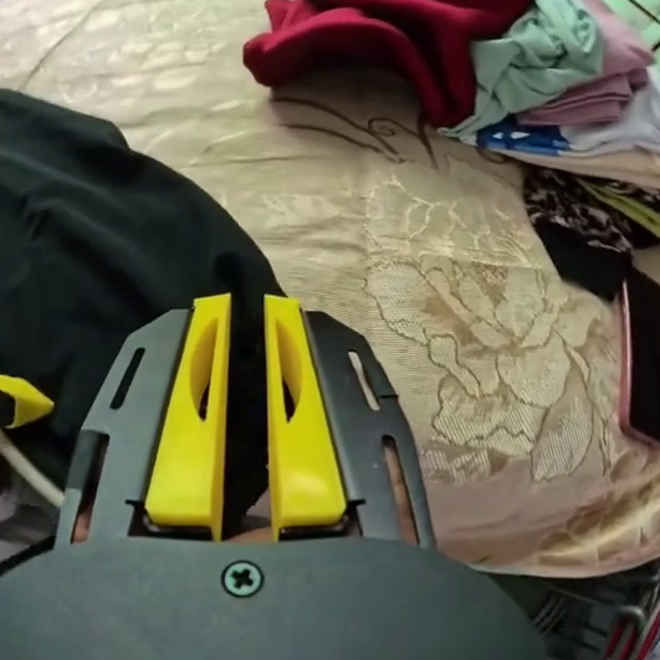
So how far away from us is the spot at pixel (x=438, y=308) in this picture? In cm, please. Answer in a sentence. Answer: The spot at pixel (x=438, y=308) appears at a camera distance of 36.9 cm.
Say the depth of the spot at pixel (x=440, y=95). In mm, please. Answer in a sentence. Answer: The range from the camera to the spot at pixel (x=440, y=95) is 461 mm.
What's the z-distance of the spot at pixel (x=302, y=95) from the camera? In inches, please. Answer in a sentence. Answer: From the viewpoint of this photo, the spot at pixel (x=302, y=95) is 19.5 in away.
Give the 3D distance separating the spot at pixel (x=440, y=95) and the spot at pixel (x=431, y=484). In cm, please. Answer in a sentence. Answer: The distance separating the spot at pixel (x=440, y=95) and the spot at pixel (x=431, y=484) is roughly 52.8 cm.
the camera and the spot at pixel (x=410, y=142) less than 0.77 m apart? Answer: Yep.
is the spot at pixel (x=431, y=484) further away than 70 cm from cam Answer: Nope.
